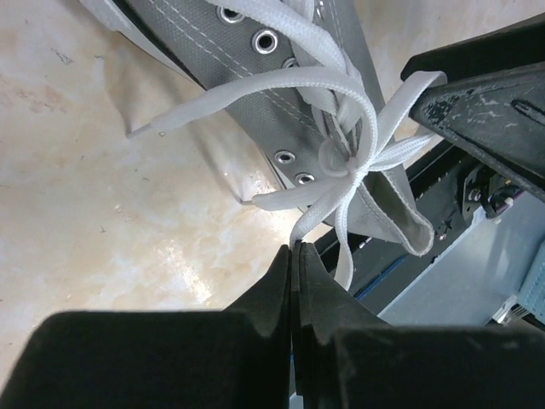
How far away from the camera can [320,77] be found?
0.12 meters

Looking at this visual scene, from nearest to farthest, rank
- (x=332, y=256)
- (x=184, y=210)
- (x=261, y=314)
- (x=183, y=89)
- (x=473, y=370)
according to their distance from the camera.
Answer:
(x=473, y=370) → (x=261, y=314) → (x=183, y=89) → (x=184, y=210) → (x=332, y=256)

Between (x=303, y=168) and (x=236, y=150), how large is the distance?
0.150 feet

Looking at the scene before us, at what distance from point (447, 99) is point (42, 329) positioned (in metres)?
0.14

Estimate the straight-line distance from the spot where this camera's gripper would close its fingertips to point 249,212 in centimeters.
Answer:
7.9

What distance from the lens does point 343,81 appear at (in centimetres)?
12.2

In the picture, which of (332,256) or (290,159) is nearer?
(290,159)

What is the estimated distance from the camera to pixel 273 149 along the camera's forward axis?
6.32 inches

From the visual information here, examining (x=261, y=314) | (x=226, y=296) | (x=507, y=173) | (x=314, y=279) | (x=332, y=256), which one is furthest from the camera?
(x=332, y=256)

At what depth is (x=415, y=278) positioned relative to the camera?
0.40 metres

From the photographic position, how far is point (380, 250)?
1.081 feet

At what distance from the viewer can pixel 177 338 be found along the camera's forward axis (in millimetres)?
33

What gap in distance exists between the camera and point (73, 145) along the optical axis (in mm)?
152

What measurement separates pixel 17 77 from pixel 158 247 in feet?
0.32

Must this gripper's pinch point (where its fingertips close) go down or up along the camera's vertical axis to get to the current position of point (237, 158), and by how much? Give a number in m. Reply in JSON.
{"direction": "up", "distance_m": 0.044}

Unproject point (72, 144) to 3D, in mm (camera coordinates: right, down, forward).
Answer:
(-79, -24, 152)

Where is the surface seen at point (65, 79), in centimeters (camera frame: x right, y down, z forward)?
(-7.6, -4.6, 14.0)

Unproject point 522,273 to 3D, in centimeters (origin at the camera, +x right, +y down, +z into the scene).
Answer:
(50.2, 14.0, 70.0)

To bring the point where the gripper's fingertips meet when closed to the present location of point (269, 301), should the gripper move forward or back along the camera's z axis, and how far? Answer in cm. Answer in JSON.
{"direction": "back", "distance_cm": 6.1}

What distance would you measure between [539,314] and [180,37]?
898 mm

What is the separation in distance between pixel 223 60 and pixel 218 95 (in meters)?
0.01

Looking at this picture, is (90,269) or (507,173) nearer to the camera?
(507,173)

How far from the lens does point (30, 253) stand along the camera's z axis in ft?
0.53

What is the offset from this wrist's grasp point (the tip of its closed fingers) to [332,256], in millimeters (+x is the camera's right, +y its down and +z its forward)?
(39, 23, 150)

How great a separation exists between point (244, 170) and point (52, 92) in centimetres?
9.5

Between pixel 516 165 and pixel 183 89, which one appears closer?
pixel 516 165

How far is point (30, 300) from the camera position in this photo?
0.567 ft
